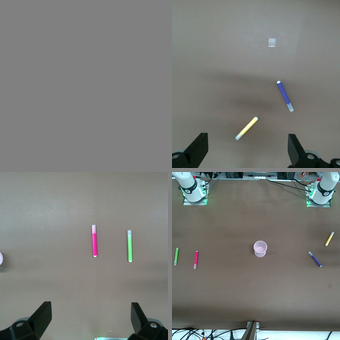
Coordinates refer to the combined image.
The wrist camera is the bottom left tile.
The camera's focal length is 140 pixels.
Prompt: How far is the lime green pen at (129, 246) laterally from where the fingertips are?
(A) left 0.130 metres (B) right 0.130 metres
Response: (B)

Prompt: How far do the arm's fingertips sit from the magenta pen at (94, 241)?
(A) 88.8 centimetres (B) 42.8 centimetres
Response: (B)

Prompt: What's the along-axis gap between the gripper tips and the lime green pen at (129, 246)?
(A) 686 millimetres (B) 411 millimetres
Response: (B)

